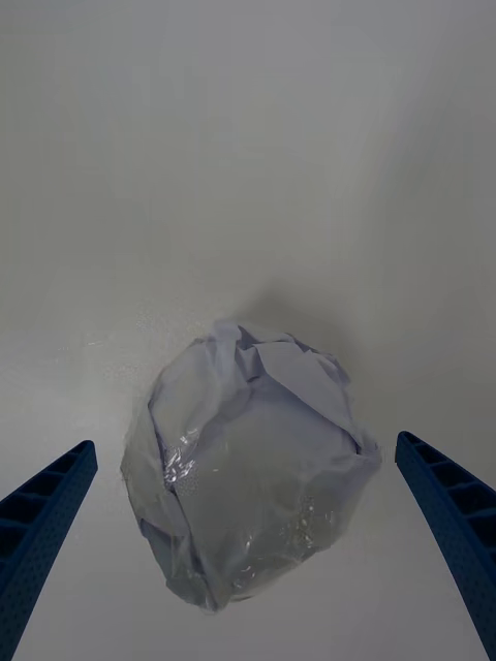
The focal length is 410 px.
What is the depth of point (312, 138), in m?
0.159
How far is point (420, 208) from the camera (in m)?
0.159
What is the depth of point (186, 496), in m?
0.103
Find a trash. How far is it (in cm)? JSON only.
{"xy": [253, 465], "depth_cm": 10.5}
